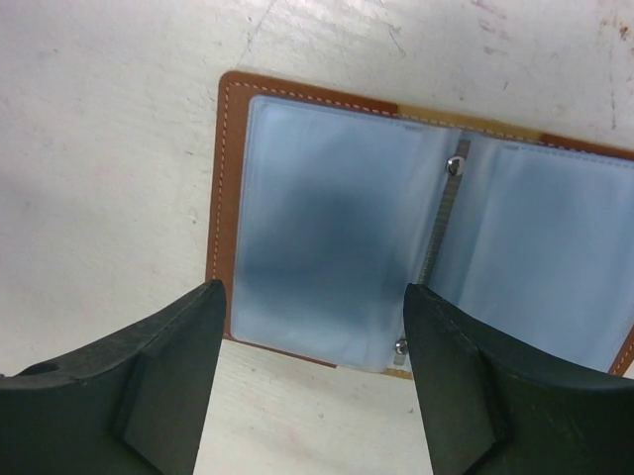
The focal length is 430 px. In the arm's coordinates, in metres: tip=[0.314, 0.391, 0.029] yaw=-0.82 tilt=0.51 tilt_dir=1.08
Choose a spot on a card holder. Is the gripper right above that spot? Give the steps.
Card holder: pixel (565, 254)
Spot straight below the gripper: (317, 278)
Gap right in the image ≈ 0.082 m
Gap up in the image ≈ 0.016 m
Image right, in the arm's axes = (cos(yaw), sin(yaw)) = (cos(-0.82), sin(-0.82)) = (0.682, -0.731)
Image up, in the arm's axes = (-sin(yaw), cos(yaw)) = (0.731, 0.682)
Move = gap right × image right + gap up × image up = 0.082 × (0.682, -0.731) + 0.016 × (0.731, 0.682) = (0.068, -0.049) m
Goal = tip + move = (0.314, 0.391) + (0.068, -0.049) = (0.382, 0.342) m
Distance to move = √(0.068² + (-0.049)²) = 0.084 m
Lined up (within 0.02 m)? 0.084 ≥ 0.02, so no
